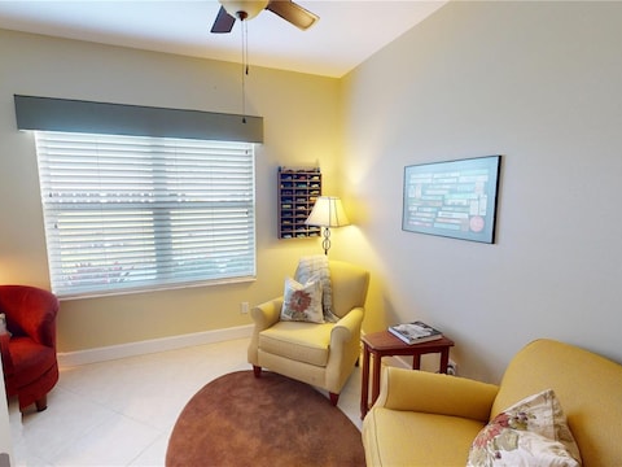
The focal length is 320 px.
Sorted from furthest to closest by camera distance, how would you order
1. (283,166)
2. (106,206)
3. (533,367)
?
(283,166)
(106,206)
(533,367)

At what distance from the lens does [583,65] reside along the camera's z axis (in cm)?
140

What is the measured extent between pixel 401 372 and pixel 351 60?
8.04ft

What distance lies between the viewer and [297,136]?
3.05 meters

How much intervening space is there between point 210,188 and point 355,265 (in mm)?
1461

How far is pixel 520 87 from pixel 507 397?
1417mm

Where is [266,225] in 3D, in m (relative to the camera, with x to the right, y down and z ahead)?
(-0.43, -0.08, 3.03)

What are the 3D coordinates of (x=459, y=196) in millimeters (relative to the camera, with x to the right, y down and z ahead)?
(862, -217, 1963)

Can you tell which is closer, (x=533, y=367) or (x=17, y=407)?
(x=533, y=367)

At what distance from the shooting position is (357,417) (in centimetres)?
205

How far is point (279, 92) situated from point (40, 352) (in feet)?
8.75

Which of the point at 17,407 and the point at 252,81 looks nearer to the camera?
the point at 17,407

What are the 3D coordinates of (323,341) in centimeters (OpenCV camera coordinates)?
(7, 73, 218)

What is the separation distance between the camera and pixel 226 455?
169 cm

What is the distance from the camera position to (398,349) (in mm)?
1872

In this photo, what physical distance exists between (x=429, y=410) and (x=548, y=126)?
138 cm

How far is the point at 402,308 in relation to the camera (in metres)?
2.48

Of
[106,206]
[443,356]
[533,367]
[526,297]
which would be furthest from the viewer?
[106,206]

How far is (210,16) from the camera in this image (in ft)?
6.61

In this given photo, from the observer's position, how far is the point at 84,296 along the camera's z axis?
245 cm

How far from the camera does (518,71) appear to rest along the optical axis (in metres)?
1.64

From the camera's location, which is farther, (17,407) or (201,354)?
(201,354)

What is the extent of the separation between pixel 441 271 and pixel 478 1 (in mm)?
1521
